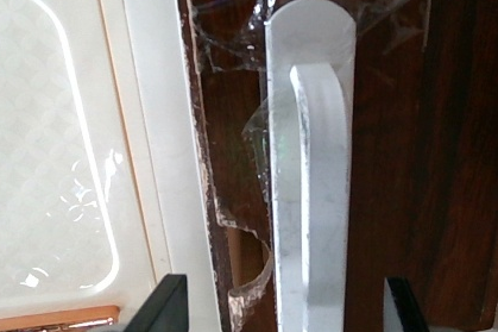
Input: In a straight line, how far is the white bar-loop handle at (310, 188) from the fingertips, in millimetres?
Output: 40
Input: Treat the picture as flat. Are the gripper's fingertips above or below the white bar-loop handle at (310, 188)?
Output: below
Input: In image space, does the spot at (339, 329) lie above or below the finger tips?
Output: below
